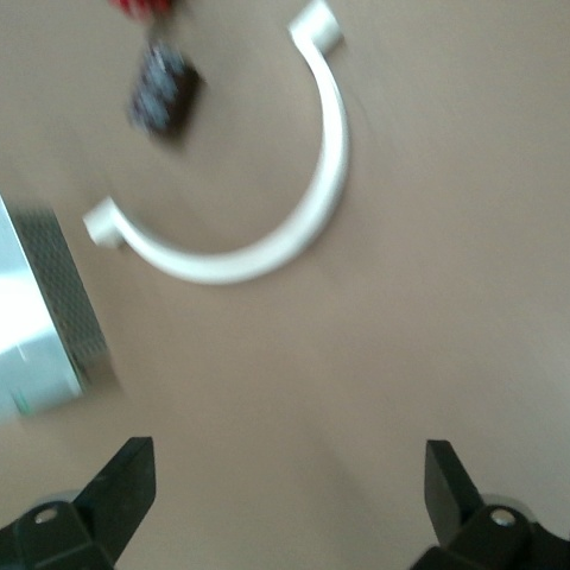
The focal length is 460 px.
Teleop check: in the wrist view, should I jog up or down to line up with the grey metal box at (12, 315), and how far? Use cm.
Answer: 3.4cm up
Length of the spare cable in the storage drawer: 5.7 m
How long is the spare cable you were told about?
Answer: The spare cable in the storage drawer is 5.7 m long.
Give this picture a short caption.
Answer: A robot gripper faces a curved white piece and a few other objects on a brown surface.
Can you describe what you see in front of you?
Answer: I'm looking at a plain brownish surface with a few objects on it, and the picture is a bit blurry. There's a curved white piece, a small dark cylindrical object with pale markings, part of something red at the top edge, and a shiny silver object with a dark textured side at the left. My two black gripper fingers show at the bottom corners.
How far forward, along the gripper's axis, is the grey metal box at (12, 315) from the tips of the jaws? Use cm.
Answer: 13.4cm
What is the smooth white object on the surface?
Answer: A curved, C-shaped handle-like piece
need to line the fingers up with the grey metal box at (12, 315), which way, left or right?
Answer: left
